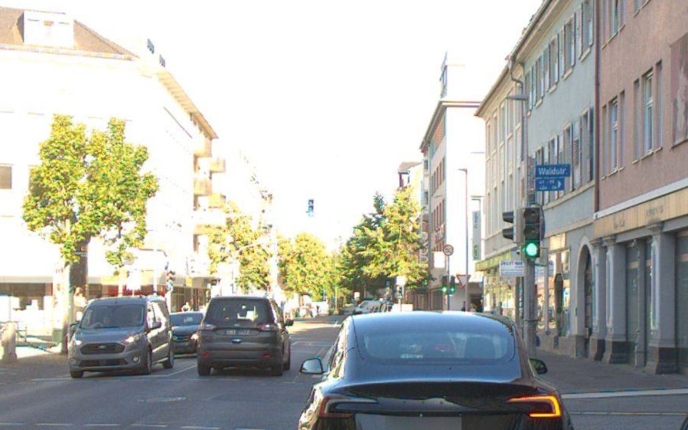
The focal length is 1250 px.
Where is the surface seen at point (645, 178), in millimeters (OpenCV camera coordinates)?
(7153, -831, 29346)

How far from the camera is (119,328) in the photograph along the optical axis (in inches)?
1151

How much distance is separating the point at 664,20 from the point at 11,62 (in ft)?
192

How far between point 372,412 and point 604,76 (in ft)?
92.3

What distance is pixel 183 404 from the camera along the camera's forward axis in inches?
745

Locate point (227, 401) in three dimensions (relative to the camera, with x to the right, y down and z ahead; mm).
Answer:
(-1830, 2798, 19619)

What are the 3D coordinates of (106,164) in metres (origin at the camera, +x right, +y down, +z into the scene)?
(-7.54, -1.52, 40.36)

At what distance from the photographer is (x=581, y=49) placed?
3791 centimetres

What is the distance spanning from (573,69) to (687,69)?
13.9 meters

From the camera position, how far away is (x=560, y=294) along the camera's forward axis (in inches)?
1725

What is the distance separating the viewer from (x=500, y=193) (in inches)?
2301

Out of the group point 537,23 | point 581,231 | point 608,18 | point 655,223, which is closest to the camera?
point 655,223

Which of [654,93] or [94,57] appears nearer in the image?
[654,93]

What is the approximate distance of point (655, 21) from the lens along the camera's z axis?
2858 centimetres

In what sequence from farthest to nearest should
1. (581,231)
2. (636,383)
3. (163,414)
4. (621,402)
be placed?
(581,231) > (636,383) > (621,402) > (163,414)

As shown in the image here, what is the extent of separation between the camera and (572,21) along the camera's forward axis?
39.7 meters

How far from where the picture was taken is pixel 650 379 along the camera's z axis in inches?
984

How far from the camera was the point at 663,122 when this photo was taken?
28.0 metres

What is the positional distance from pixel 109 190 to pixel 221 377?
613 inches

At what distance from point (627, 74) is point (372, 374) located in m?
25.5

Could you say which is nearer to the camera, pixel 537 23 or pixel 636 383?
pixel 636 383

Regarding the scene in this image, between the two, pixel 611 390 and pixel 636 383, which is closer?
pixel 611 390

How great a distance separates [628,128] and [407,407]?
81.7 ft
